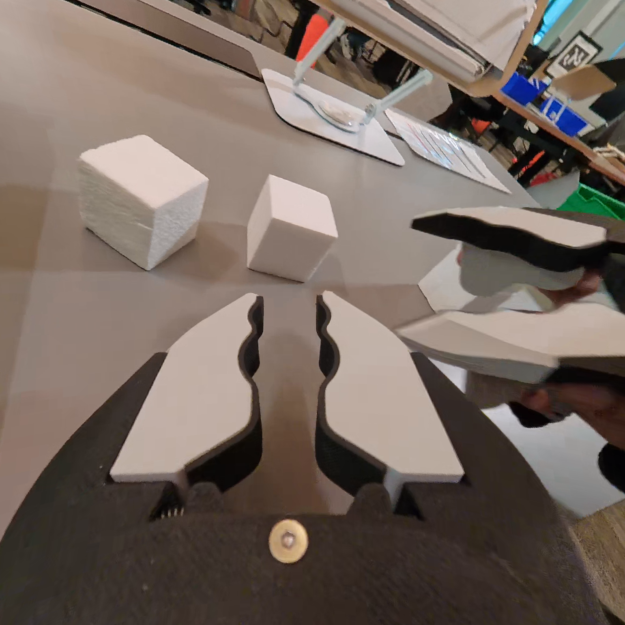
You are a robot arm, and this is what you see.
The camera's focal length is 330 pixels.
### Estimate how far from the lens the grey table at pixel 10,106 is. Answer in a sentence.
It's roughly 0.224 m from the lens.

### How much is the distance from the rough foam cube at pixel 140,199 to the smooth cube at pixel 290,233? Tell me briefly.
Roughly 0.091 m in a straight line.

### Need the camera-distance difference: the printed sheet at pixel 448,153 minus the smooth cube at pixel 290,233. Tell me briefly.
Roughly 0.491 m farther from the camera.

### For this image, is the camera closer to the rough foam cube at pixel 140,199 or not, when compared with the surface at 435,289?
Yes

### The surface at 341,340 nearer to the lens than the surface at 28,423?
Yes

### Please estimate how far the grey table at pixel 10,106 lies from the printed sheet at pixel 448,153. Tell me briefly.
Just about 0.719 m.

